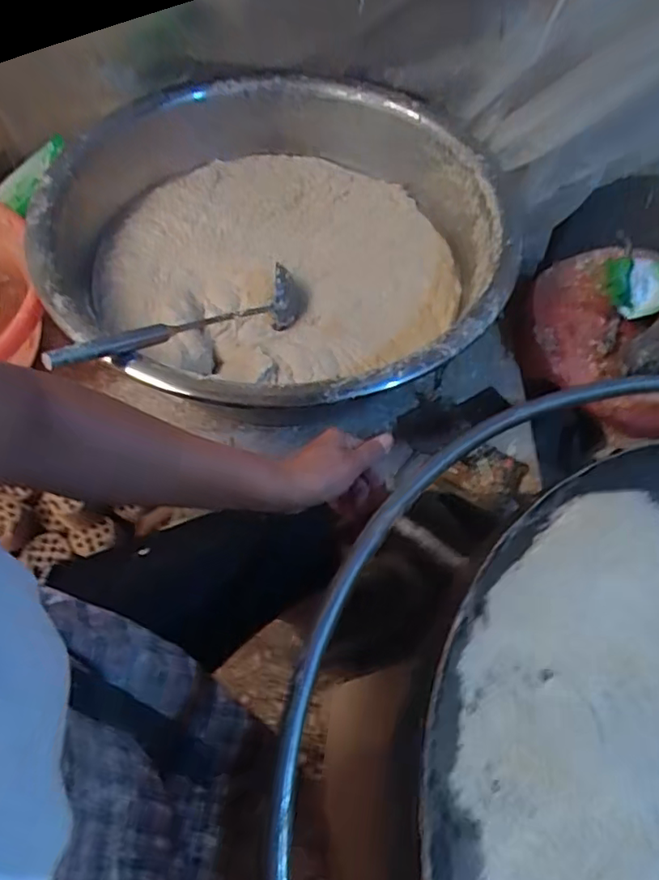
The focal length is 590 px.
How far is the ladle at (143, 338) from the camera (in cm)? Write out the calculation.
Opposite edges: (46, 370), (293, 276)
Actual span ≈ 31.2 cm
Apparent span = √((293 - 46)² + (370 - 276)²) = 264 px
Distance from the camera = focal length × actual span / apparent span = 590 × 31.2 / 264 = 69.7 cm
